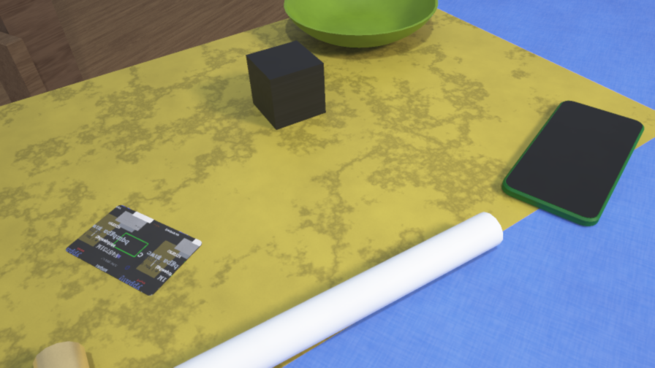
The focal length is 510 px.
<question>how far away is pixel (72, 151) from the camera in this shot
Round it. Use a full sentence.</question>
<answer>The image puts pixel (72, 151) at a depth of 18 inches.</answer>
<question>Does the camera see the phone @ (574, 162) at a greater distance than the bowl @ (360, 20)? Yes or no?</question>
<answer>No</answer>
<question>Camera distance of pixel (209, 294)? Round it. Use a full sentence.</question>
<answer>The camera depth at pixel (209, 294) is 13 inches.</answer>
